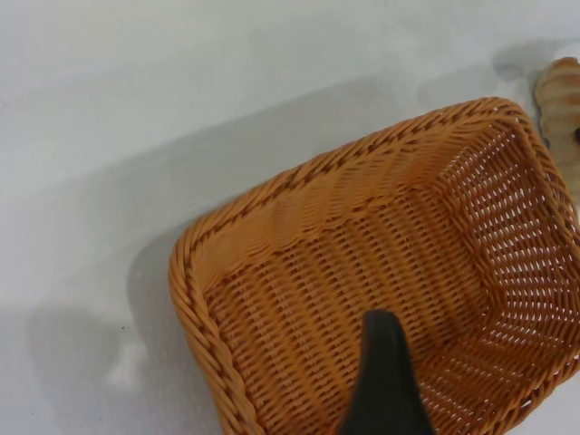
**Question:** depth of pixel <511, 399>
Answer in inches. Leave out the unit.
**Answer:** 14.3

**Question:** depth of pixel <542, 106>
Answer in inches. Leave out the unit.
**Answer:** 21.1

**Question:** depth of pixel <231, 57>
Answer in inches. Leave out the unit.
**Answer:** 16.9

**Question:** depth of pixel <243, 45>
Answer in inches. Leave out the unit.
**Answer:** 17.2

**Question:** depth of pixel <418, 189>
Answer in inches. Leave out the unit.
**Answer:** 18.0

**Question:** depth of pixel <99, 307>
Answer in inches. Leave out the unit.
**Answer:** 14.0

